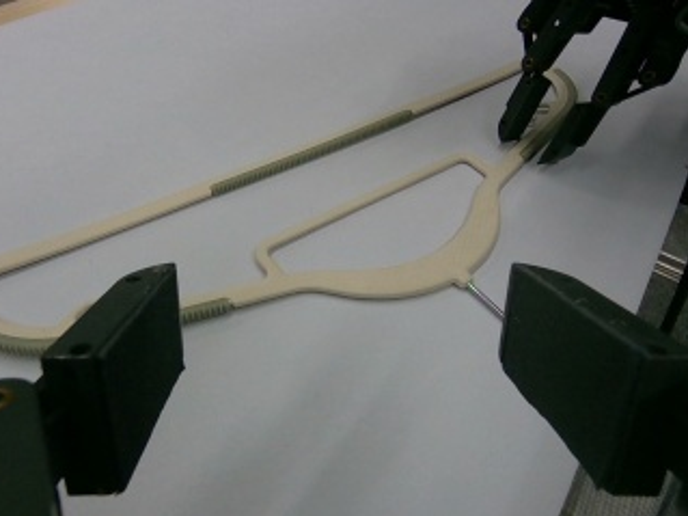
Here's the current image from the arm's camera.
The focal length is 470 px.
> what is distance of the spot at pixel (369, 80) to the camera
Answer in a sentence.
Measured from the camera, the spot at pixel (369, 80) is 35.6 cm away.
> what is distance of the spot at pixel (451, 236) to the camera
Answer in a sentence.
Measured from the camera, the spot at pixel (451, 236) is 25.7 cm away.
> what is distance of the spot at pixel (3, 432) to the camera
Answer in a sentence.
Measured from the camera, the spot at pixel (3, 432) is 5.3 cm away.
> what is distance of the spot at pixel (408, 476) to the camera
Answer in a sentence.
Measured from the camera, the spot at pixel (408, 476) is 17.4 cm away.
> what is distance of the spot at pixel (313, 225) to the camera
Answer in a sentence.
Measured from the camera, the spot at pixel (313, 225) is 25.0 cm away.
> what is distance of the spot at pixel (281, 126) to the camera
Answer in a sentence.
Measured from the camera, the spot at pixel (281, 126) is 30.9 cm away.
